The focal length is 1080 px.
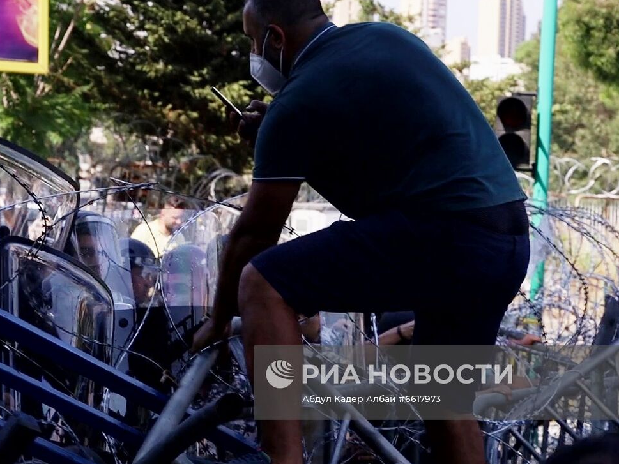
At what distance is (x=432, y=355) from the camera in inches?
114

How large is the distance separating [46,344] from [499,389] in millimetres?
1635

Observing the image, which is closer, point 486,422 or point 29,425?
point 29,425

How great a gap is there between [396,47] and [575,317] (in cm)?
249

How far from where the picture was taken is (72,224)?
3.60 m

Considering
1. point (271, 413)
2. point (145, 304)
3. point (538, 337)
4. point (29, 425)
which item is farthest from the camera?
point (538, 337)

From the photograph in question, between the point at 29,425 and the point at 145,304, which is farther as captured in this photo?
the point at 145,304

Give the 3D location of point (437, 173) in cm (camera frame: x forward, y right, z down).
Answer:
(271, 32, -15)

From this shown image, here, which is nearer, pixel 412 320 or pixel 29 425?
pixel 29 425

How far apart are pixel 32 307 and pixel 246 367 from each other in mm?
750

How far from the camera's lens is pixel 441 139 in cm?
273

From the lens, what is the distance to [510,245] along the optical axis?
281 cm

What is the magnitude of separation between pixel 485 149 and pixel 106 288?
3.74 ft

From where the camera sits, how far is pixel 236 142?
2314 cm

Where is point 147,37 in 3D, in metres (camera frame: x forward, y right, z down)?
(23.01, -3.49, -4.19)

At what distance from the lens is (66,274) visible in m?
3.08

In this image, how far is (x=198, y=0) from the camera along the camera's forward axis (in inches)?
906

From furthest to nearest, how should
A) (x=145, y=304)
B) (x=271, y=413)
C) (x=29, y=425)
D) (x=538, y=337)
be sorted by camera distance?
1. (x=538, y=337)
2. (x=145, y=304)
3. (x=271, y=413)
4. (x=29, y=425)

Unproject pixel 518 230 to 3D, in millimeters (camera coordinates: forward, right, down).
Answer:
(2858, 547, -3)

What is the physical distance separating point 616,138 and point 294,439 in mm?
50550

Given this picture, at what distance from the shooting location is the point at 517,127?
935 centimetres

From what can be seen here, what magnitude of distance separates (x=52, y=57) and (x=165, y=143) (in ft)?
16.7

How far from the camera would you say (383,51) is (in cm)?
273
